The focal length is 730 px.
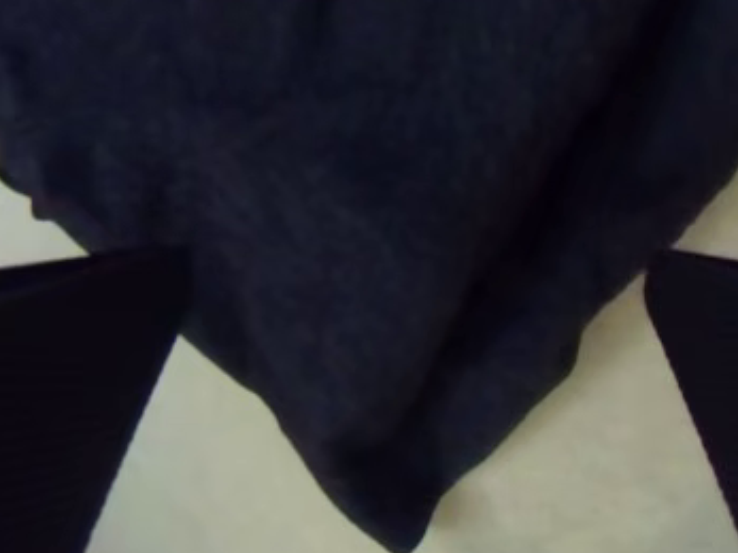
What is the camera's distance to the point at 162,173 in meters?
0.19

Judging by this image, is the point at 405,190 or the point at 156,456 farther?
the point at 156,456

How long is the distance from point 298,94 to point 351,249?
0.137ft

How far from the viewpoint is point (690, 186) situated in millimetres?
148

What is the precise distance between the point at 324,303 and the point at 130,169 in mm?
66

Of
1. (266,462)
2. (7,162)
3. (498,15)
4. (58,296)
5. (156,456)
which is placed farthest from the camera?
(156,456)

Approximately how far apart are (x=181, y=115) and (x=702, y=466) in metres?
0.17

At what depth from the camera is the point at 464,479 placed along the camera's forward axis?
0.703 ft

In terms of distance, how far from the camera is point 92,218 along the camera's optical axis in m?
0.20

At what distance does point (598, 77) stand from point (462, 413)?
96 millimetres

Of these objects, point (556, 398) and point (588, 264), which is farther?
point (556, 398)

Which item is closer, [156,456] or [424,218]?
[424,218]

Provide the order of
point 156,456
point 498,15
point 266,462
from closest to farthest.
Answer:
point 498,15
point 266,462
point 156,456

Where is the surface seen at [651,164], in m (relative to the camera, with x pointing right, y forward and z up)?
(0.062, 0.150, 0.023)

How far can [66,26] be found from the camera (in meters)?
0.21

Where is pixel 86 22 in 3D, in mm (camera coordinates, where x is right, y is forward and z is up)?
(-89, 204, 74)

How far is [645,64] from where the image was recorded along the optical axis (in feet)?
0.47

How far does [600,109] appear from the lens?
152 mm

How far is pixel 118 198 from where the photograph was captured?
0.20 m

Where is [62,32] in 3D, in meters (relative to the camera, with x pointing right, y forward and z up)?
(-0.099, 0.209, 0.072)

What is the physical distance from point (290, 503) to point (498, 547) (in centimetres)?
7.3

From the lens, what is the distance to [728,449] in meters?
0.09
